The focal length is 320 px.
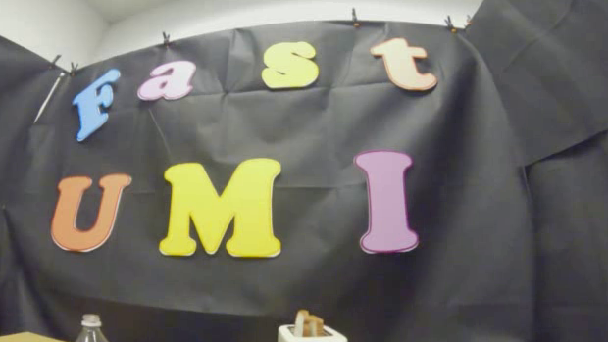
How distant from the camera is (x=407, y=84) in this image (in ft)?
3.50

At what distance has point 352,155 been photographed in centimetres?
94.6

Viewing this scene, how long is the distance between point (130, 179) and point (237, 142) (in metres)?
0.39

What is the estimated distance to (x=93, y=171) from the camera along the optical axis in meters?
1.02

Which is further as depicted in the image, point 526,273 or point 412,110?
point 412,110

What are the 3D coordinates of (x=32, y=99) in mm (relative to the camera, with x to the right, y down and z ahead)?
(-1317, -554, 1199)

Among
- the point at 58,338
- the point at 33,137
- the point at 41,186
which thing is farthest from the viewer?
the point at 33,137

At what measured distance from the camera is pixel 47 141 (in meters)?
1.13

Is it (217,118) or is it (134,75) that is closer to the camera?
(217,118)

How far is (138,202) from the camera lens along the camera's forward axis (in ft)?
3.06

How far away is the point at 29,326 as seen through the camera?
0.73 metres

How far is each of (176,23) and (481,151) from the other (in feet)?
5.96

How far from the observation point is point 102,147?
1.08 metres

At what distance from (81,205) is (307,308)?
0.87 meters

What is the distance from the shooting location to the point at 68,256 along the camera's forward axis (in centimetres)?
83.8

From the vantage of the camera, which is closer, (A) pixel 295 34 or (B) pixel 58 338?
(B) pixel 58 338

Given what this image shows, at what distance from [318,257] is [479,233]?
1.531 ft

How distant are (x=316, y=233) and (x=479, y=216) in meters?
0.48

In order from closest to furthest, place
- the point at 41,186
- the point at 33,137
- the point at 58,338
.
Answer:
the point at 58,338, the point at 41,186, the point at 33,137

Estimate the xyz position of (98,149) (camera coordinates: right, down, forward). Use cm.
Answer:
(-77.4, -14.6, 107.8)

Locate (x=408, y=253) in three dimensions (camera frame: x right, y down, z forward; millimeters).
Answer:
(284, 230, 805)

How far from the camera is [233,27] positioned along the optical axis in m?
1.50

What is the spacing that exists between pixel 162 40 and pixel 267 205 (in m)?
1.38
